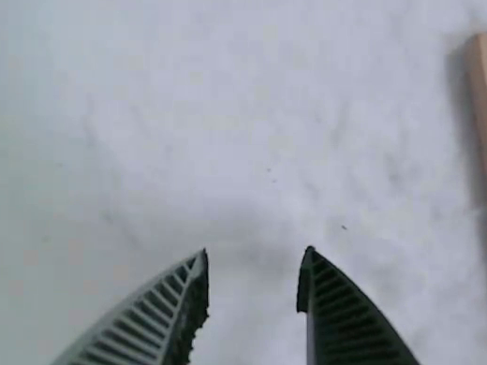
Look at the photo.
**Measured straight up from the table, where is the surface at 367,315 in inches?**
1.6

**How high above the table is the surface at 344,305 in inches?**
1.5

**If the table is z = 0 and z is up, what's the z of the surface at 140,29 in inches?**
0.0

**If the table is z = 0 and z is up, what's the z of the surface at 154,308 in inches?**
1.6

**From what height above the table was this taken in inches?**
5.4

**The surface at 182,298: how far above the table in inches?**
1.5

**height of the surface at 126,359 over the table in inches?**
2.2

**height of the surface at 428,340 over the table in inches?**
0.0

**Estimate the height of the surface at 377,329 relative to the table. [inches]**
1.8

